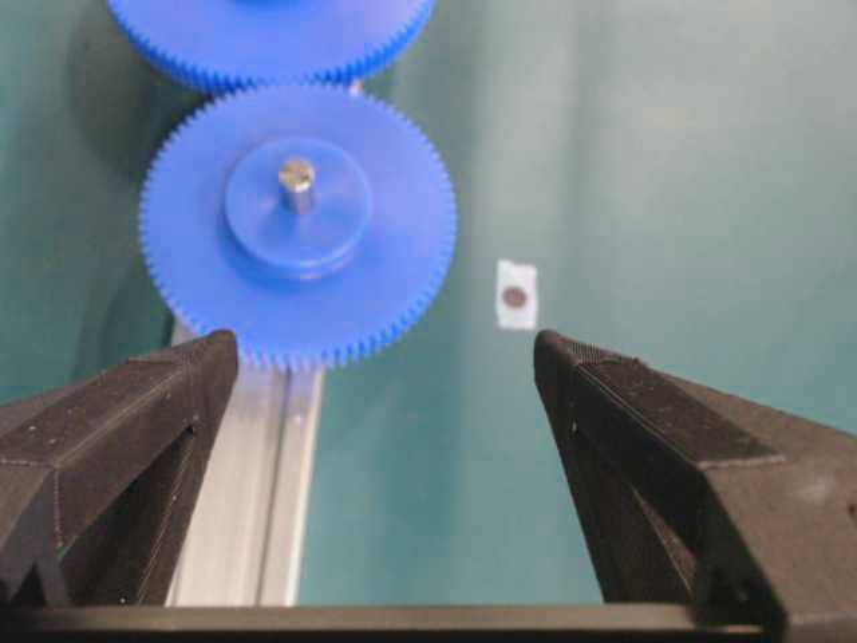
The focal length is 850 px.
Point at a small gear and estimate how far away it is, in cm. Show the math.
Pixel: (216, 46)
Edges: (135, 46), (406, 46)
Apparent size = 406 - 135 = 271 px
Actual size ≈ 11.8 cm
Distance from the camera = focal length × actual size / apparent size = 850 × 11.8 / 271 = 37.0 cm
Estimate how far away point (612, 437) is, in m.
0.12
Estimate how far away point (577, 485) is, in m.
0.14
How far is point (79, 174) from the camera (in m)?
0.40
